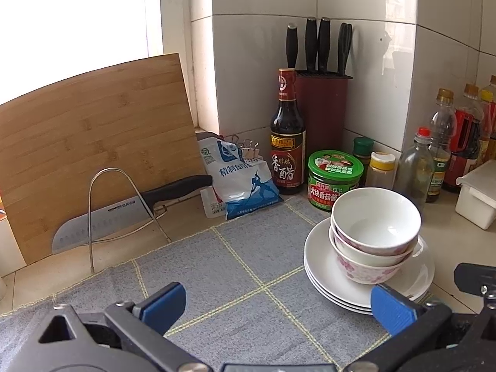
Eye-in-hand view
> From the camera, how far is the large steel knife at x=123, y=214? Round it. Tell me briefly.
0.41 m, roughly.
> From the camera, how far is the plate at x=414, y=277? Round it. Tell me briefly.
0.36 m, roughly.
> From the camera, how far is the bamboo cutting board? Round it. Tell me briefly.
0.40 m, roughly.
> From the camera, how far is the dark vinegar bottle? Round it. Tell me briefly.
0.51 m, roughly.
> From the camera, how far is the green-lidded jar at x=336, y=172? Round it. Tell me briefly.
0.50 m, roughly.
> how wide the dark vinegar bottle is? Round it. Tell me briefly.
I'd estimate 0.06 m.
